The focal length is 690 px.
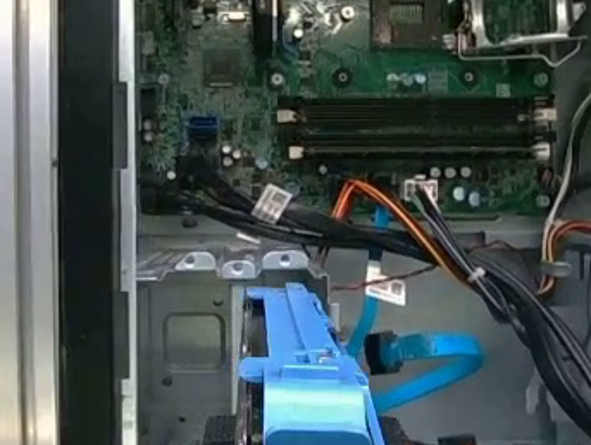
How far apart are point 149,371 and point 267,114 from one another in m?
0.169

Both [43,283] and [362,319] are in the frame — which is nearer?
[362,319]

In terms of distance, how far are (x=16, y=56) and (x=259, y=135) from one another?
0.160m

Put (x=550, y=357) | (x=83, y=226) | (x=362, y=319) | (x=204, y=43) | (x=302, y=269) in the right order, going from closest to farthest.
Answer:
(x=83, y=226)
(x=302, y=269)
(x=550, y=357)
(x=362, y=319)
(x=204, y=43)

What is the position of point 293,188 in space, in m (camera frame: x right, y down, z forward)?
(-0.001, -0.020, 0.398)

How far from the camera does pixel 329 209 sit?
0.401m

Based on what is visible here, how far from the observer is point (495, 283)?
1.169 ft

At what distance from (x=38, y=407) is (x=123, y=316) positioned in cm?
21.0

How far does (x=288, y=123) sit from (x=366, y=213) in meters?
0.067

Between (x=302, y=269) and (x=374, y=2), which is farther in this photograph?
(x=374, y=2)

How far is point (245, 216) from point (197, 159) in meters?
0.041

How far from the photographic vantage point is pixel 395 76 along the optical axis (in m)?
0.404

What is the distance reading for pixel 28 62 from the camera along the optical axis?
0.408 meters

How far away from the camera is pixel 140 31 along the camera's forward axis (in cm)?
39.1

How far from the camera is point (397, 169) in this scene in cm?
39.5

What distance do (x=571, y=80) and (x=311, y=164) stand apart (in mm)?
170

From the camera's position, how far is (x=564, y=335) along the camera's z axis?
0.336 metres

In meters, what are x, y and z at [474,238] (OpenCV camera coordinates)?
(0.108, 0.009, 0.421)

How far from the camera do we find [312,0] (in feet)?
1.308

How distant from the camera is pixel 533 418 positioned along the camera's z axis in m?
0.435

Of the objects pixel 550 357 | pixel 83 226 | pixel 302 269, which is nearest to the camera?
pixel 83 226

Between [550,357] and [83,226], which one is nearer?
[83,226]

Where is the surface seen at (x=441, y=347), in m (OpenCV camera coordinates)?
(0.051, 0.044, 0.248)
